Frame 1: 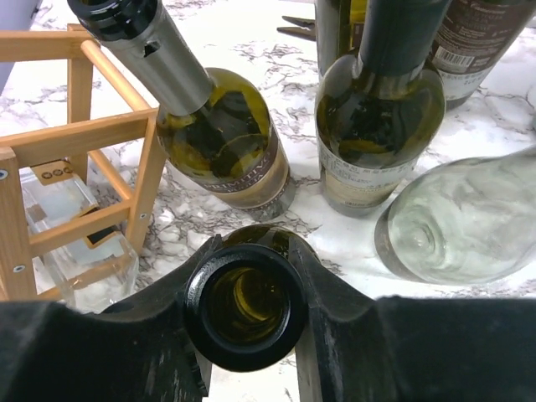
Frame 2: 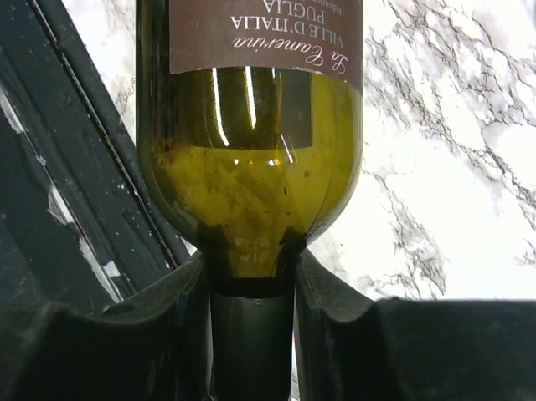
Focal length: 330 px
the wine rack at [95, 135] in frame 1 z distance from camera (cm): 21.5
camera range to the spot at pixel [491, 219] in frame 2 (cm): 31.7
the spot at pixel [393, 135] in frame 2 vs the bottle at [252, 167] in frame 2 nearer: bottle at [252, 167] in frame 2
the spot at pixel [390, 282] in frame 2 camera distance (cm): 32.1
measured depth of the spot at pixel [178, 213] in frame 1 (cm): 40.3
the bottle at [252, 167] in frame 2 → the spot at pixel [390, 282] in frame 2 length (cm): 28.2
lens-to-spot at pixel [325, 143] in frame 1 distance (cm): 19.8
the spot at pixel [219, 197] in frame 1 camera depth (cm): 25.6
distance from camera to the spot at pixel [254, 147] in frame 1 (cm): 20.2
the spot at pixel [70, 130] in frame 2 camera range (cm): 31.3
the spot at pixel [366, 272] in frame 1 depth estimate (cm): 35.0
